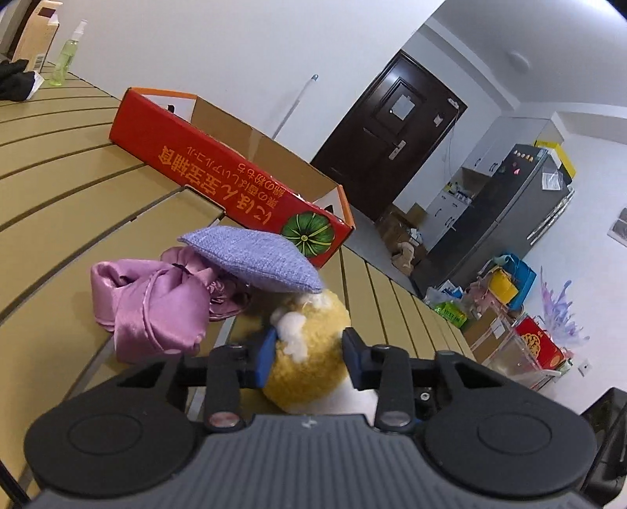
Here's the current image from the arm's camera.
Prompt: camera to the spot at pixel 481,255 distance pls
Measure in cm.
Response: I'd estimate 210.0 centimeters.

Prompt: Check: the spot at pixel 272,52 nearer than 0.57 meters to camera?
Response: nope

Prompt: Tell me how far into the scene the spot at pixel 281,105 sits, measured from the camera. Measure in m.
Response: Looks like 1.339 meters.

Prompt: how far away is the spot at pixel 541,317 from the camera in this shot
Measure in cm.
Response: The depth is 154.2 centimeters.

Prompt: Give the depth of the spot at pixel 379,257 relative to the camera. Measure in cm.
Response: About 278.8 centimeters.

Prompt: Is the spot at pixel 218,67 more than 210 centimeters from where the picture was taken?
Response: nope

